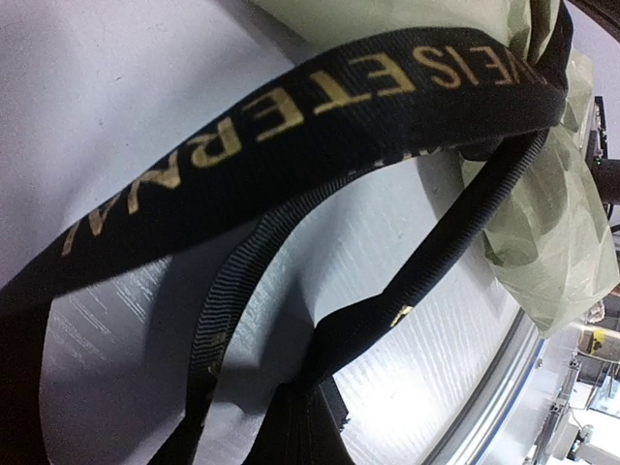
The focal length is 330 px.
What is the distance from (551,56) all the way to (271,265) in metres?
0.103

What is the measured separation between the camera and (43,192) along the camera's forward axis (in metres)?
0.054

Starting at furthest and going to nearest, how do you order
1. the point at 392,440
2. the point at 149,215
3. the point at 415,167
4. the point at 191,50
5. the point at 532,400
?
the point at 532,400, the point at 392,440, the point at 415,167, the point at 191,50, the point at 149,215

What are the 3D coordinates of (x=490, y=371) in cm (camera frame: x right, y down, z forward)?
(13.8, 10.5, 19.8)

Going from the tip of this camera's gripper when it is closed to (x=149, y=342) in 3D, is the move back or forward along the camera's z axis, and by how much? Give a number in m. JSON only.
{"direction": "back", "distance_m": 0.024}

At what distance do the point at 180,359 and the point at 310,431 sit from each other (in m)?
0.036

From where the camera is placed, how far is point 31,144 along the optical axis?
0.167 feet

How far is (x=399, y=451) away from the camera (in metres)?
0.145

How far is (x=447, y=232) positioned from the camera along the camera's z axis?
71 mm

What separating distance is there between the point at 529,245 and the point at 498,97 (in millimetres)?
84

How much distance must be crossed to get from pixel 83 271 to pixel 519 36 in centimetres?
11.9

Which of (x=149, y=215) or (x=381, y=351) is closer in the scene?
(x=149, y=215)

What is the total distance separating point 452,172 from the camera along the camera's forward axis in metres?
0.130

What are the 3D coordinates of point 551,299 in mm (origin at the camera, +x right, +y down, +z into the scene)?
(124, 36, 128)

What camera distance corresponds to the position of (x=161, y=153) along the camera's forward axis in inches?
2.66

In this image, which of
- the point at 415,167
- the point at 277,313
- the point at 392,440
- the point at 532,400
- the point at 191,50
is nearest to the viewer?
the point at 191,50

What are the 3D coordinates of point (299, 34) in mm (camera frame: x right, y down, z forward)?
(0, -49, 75)

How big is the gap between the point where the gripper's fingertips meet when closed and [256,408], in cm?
1.5

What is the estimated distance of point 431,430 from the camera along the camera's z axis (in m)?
0.162

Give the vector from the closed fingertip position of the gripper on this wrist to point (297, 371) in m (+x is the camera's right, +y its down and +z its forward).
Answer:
(-0.002, -0.007, 0.003)

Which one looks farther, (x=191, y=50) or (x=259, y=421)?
(x=259, y=421)

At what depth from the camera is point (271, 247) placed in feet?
0.281

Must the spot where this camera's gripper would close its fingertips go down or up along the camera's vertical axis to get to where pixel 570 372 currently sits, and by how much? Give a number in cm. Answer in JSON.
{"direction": "down", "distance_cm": 27.2}

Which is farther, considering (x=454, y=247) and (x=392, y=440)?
(x=392, y=440)

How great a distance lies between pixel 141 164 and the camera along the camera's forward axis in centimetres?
6.5

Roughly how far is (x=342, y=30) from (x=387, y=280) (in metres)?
0.083
